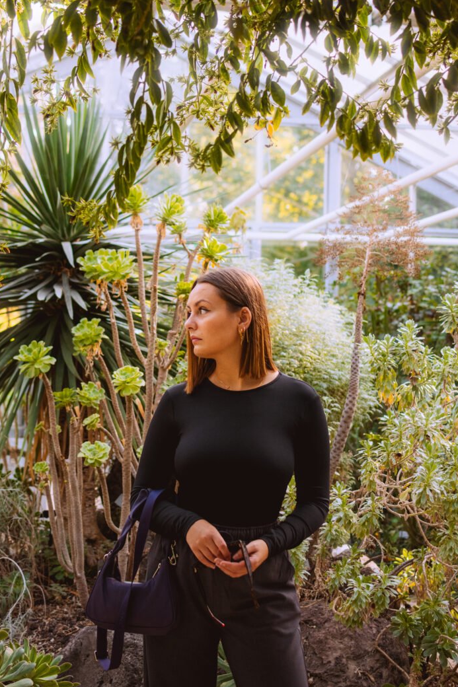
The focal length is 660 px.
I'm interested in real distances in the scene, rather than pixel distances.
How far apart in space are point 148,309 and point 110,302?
49.7 inches

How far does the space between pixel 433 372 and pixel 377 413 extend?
3096 millimetres

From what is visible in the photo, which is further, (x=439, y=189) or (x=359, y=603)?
(x=439, y=189)

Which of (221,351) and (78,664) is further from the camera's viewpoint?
(78,664)

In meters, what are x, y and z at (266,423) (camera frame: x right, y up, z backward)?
(0.09, -0.20, -1.66)

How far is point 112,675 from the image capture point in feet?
8.42

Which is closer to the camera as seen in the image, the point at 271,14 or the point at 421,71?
the point at 271,14

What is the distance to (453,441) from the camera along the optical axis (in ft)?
8.13

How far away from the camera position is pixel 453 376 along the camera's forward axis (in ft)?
8.78

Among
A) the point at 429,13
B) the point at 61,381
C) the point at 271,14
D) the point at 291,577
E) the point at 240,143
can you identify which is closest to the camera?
the point at 429,13

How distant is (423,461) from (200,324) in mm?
1050

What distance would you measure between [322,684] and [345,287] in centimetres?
561

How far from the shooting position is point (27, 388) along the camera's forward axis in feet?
12.0

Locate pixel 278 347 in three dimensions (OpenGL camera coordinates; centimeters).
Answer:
(31, -2, -422)

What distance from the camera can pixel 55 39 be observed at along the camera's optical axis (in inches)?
42.8

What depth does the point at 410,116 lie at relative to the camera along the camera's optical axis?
1272 millimetres

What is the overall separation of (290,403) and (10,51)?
1033 millimetres

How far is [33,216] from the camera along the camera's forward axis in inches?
155

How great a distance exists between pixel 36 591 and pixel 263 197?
22.1 feet

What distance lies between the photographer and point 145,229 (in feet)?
22.6

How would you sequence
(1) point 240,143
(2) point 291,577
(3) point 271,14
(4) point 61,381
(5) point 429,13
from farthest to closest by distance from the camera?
1. (1) point 240,143
2. (4) point 61,381
3. (2) point 291,577
4. (3) point 271,14
5. (5) point 429,13

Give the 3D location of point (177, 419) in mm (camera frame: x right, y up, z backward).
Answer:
(-133, -197, -1715)

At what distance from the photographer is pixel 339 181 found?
351 inches
